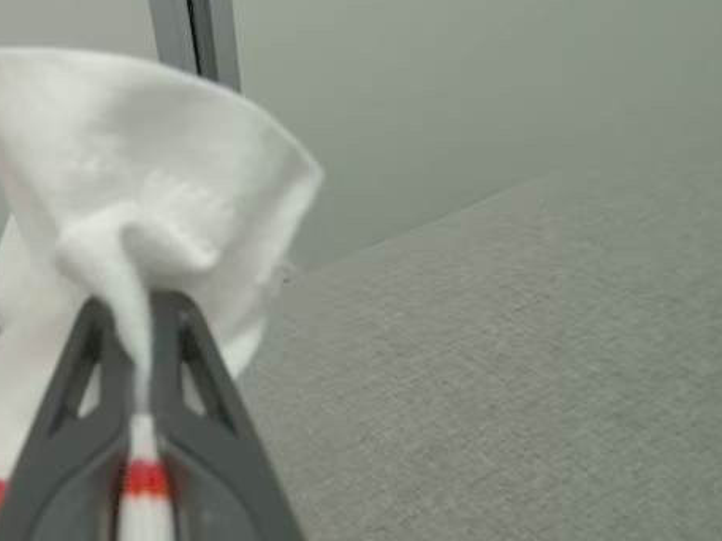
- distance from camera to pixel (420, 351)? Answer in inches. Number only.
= 13.2
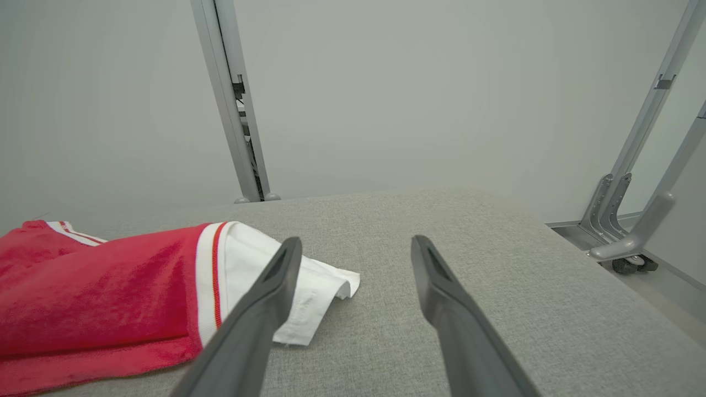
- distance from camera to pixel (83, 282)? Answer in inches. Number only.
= 6.4
